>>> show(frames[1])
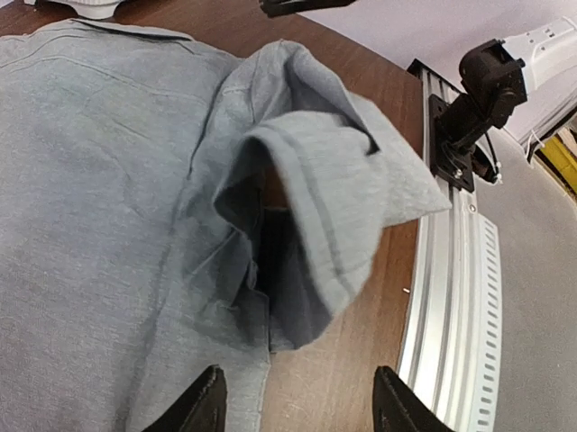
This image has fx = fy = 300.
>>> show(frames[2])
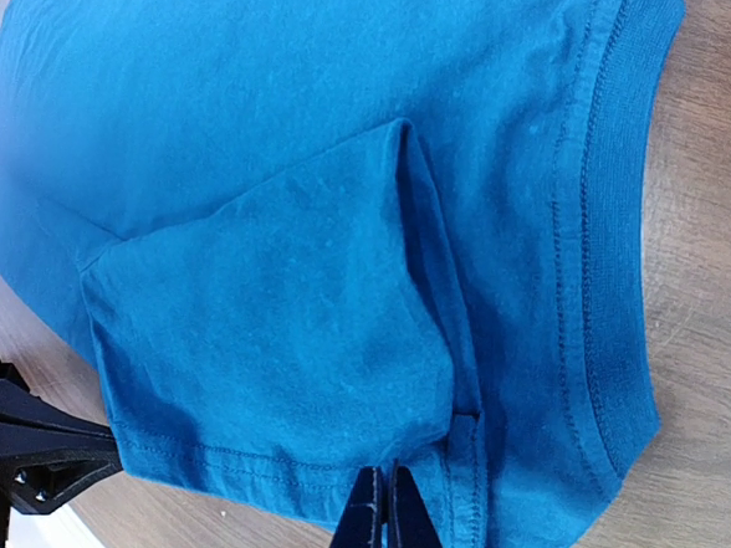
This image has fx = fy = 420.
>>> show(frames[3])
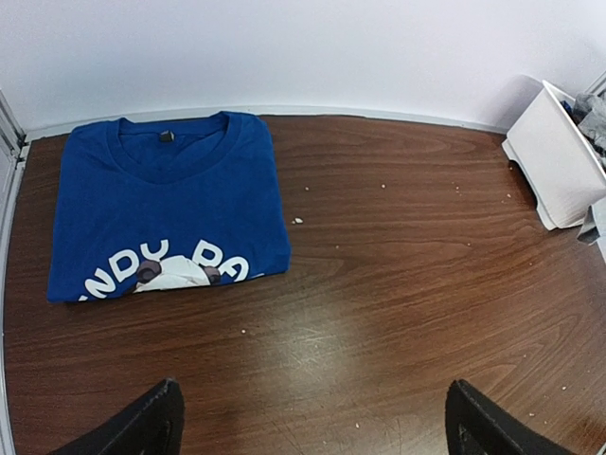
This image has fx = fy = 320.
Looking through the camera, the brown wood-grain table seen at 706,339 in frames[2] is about 9 cm away.
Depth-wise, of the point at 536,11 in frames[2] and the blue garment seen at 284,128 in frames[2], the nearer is the point at 536,11 in frames[2].
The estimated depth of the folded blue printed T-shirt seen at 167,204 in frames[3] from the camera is 31 cm.
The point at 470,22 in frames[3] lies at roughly 36 cm from the camera.
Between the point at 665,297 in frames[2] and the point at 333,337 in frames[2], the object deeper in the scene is the point at 333,337 in frames[2].
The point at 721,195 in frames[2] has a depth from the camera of 9 cm.
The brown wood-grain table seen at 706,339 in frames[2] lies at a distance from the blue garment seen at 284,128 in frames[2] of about 15 cm.
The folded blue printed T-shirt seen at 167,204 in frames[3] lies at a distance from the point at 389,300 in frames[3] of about 27 cm.
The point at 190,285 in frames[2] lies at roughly 15 cm from the camera.
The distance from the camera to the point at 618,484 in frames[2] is 9 cm.
